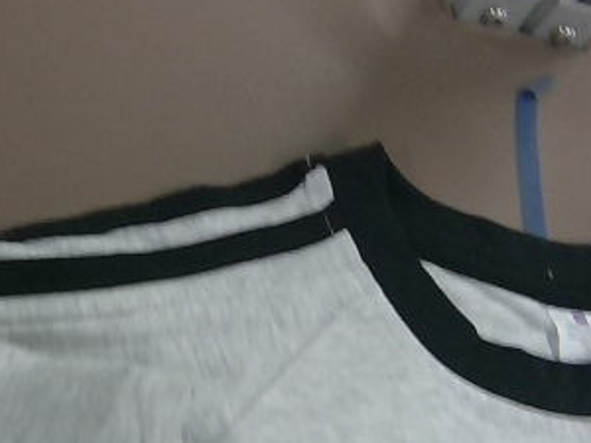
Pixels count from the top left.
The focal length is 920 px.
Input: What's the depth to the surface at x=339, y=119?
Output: approx. 33.7 cm
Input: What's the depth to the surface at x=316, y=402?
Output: approx. 27.8 cm
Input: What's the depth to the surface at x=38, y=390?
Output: approx. 25.1 cm
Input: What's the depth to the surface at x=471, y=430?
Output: approx. 29.1 cm
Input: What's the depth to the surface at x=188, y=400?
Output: approx. 26.4 cm
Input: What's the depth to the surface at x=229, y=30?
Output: approx. 33.9 cm
